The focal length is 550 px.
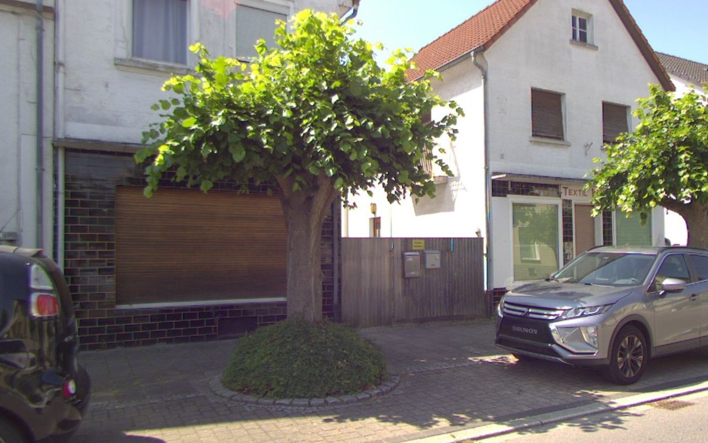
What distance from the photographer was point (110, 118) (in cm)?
900

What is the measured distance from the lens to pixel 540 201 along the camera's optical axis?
1310 cm

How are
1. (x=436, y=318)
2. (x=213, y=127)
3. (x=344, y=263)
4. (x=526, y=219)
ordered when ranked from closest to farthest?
(x=213, y=127) → (x=344, y=263) → (x=436, y=318) → (x=526, y=219)

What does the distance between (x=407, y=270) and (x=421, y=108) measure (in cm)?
501

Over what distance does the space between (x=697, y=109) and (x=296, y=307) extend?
8.57m

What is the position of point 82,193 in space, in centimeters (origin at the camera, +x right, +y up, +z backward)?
(-418, 41, -875)

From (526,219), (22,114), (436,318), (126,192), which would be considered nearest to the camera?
(22,114)

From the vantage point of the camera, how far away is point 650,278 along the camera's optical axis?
791 cm

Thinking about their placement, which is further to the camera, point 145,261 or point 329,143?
point 145,261

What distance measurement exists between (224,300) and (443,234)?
488 cm

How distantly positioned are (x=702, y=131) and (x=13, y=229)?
36.4 ft

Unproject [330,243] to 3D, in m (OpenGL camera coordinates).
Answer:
(-0.43, -0.41, -10.54)

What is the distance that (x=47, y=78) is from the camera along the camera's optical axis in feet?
28.3

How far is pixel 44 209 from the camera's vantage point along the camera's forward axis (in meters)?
8.47

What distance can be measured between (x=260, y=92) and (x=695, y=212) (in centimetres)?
875

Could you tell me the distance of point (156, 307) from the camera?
359 inches

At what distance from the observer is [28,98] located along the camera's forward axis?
27.7 feet

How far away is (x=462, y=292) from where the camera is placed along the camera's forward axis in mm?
12050

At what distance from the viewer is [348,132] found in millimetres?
6037

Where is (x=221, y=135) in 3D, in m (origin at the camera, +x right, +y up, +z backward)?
(-1.39, 0.87, -5.92)

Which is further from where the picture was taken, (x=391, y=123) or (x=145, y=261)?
(x=145, y=261)

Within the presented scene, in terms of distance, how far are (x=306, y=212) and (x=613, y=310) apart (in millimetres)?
3829

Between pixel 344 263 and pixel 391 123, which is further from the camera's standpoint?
pixel 344 263
